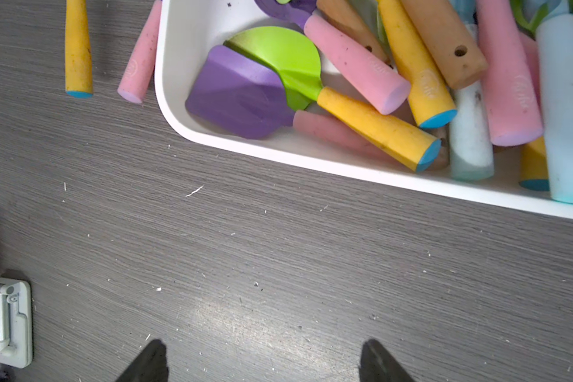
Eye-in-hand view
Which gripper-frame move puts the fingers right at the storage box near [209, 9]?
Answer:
5.6 centimetres to the left; 10.2 centimetres up; 24.4 centimetres forward
